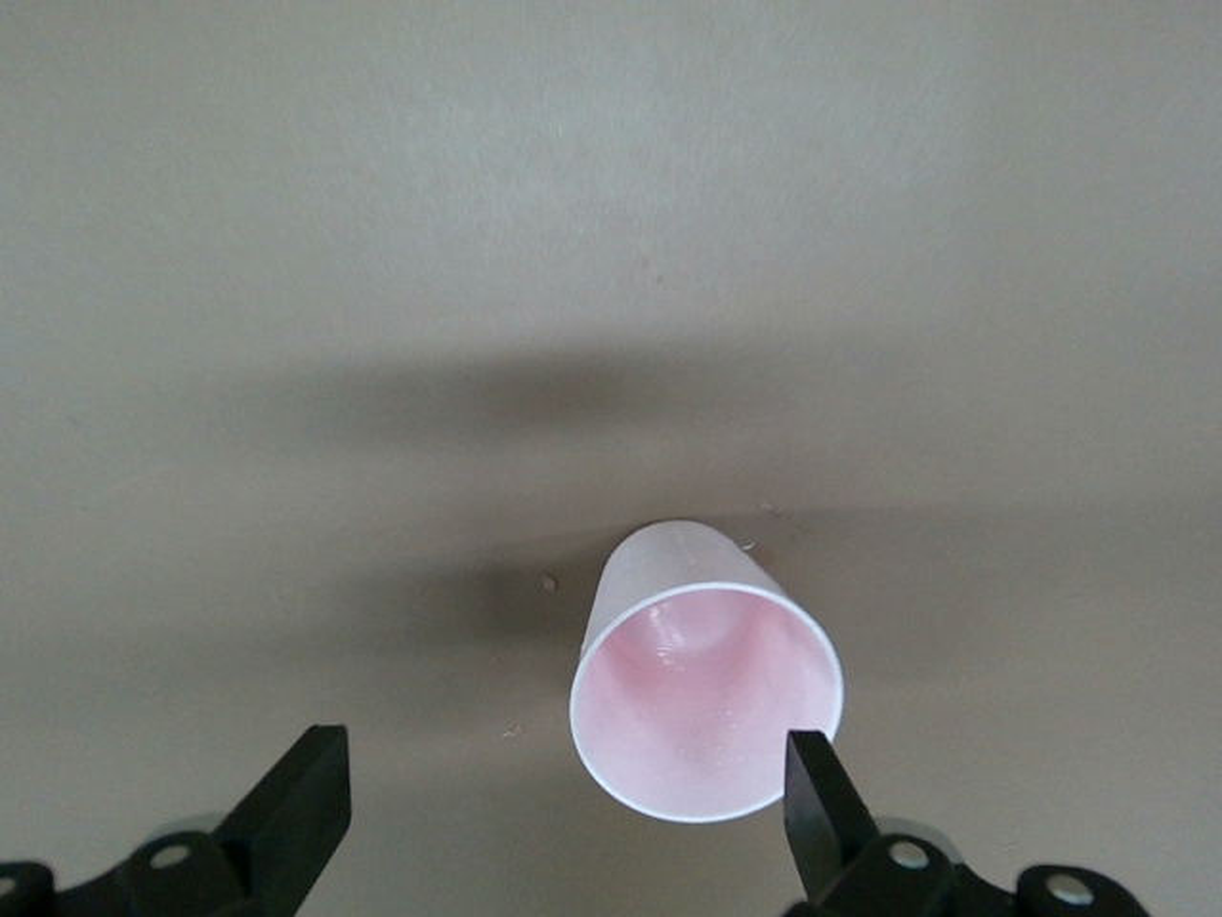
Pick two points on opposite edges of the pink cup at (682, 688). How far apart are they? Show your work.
Real size ≈ 7.5 cm
Edges: (596, 780), (778, 588)
Size in the image = √((778 − 596)² + (780 − 588)²) = 265 px
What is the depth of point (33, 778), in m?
0.290
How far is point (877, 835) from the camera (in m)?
0.113
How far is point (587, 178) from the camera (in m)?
0.246
